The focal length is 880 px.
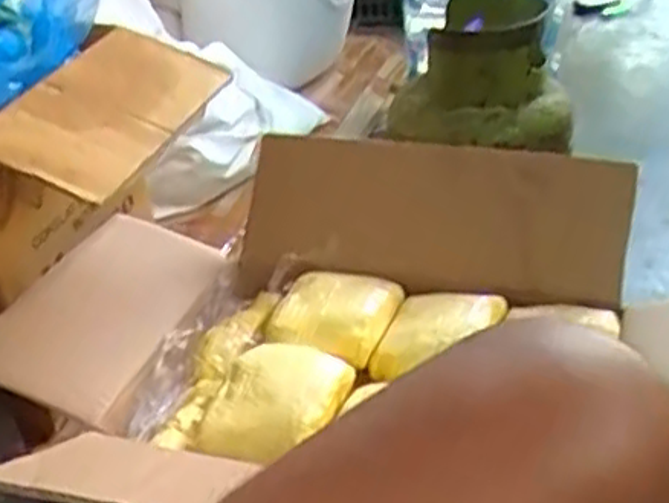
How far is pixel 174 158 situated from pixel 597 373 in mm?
970

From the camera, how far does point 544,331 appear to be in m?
0.318

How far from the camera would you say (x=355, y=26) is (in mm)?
2455

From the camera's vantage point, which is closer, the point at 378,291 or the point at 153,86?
the point at 378,291

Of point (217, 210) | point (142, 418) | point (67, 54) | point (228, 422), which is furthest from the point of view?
point (217, 210)

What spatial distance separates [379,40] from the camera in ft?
7.315

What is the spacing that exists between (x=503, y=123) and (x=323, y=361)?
798mm

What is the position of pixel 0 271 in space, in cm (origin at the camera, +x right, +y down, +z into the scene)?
(-29.4, 1.8, 78.8)

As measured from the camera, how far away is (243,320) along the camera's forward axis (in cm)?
79.0

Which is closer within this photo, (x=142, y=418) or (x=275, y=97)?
(x=142, y=418)

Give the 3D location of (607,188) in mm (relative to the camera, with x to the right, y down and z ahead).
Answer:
(234, -54, 755)

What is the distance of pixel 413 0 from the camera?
5.655 feet

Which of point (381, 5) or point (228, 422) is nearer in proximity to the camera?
point (228, 422)

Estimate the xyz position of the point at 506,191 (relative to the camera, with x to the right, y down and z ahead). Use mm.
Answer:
(160, -55, 822)

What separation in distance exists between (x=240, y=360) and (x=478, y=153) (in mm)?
293

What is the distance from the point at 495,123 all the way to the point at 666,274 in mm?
370

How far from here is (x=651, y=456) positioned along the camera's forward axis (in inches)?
11.36

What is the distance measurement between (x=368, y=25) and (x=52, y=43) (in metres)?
1.571

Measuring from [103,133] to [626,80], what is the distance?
1.398 metres

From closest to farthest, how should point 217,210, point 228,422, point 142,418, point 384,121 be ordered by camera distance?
1. point 228,422
2. point 142,418
3. point 217,210
4. point 384,121

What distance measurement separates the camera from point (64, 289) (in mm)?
844

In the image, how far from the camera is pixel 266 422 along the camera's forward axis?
24.33 inches

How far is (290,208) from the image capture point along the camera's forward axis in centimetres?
93.5
